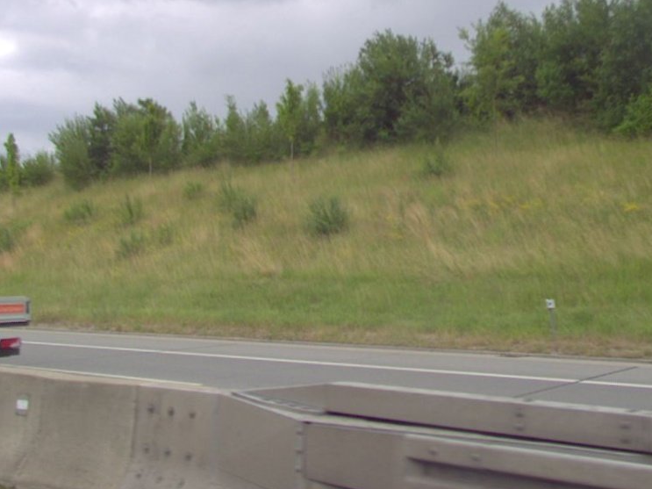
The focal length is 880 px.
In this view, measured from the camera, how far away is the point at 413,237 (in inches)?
1114

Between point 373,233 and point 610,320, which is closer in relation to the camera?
point 610,320

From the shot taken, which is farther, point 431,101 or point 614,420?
point 431,101

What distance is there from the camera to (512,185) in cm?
3033

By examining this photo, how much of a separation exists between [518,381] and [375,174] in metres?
24.6

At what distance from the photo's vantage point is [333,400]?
11.8m

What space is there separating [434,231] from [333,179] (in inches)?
487

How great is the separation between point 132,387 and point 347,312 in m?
11.8

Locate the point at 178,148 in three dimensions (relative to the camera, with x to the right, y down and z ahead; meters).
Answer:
(-8.86, -5.56, 52.70)

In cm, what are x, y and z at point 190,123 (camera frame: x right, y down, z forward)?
(-774, -675, 5035)

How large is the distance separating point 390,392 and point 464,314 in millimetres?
9974

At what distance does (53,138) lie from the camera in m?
56.2

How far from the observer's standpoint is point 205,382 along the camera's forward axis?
46.6 feet

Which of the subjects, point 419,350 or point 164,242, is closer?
point 419,350

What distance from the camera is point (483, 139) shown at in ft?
126

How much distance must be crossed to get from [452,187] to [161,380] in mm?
19537

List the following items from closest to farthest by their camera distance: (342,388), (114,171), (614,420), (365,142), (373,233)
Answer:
1. (614,420)
2. (342,388)
3. (373,233)
4. (365,142)
5. (114,171)

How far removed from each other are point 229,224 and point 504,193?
12.0 metres

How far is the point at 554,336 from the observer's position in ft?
64.4

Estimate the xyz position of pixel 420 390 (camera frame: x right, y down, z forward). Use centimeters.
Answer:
(138, 207, 1274)

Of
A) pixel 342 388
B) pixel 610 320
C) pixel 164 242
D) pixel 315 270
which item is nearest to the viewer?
pixel 342 388

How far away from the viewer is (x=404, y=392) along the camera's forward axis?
40.9 ft

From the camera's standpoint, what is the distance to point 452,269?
976 inches
